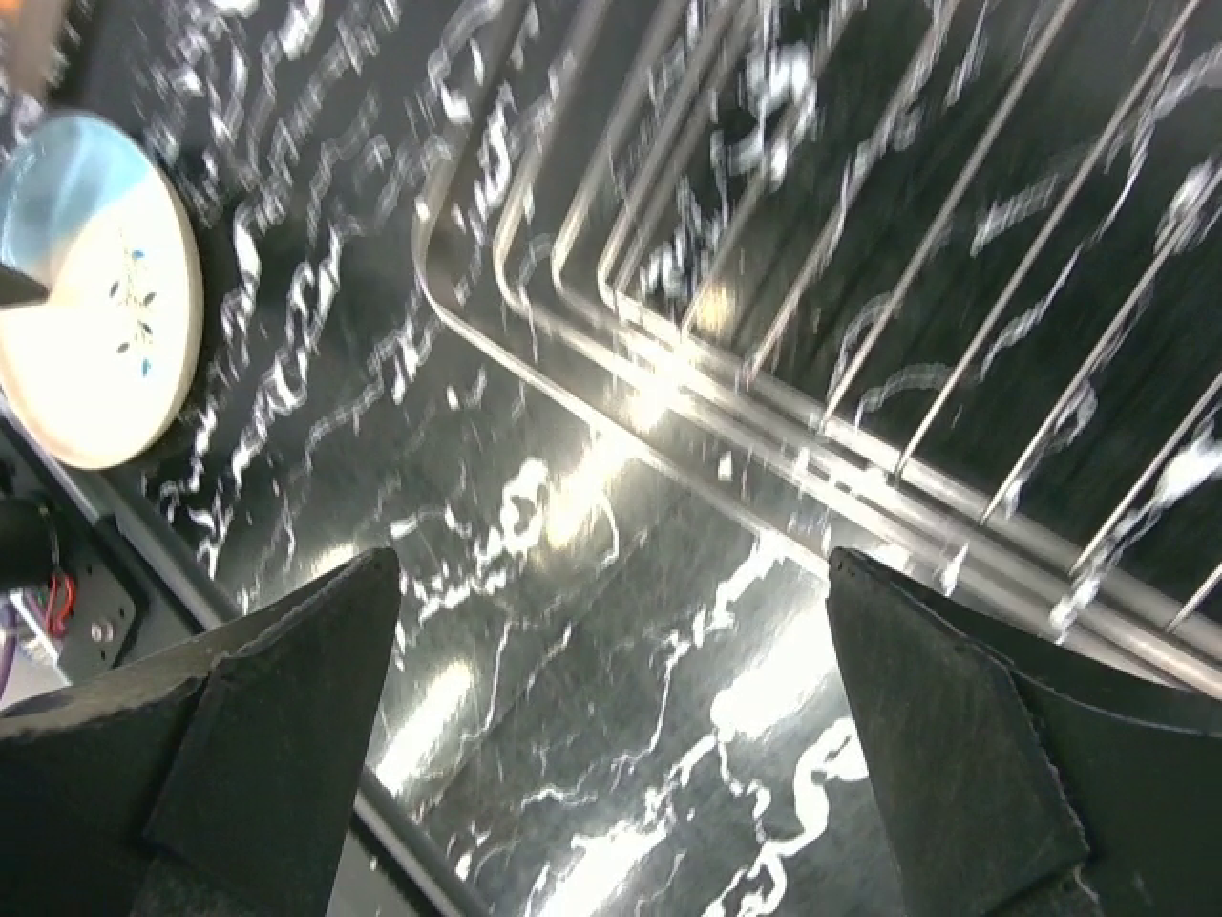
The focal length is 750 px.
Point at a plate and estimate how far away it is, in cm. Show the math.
Pixel: (96, 362)
Opposite edges: (101, 121), (101, 467)
Apparent size = 467 − 121 = 346 px
True size ≈ 20.6 cm
Depth = focal length × true size ÷ apparent size = 750 × 20.6 ÷ 346 = 44.7 cm
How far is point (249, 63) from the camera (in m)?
0.389
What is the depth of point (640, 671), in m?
0.325
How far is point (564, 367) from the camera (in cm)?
32.6
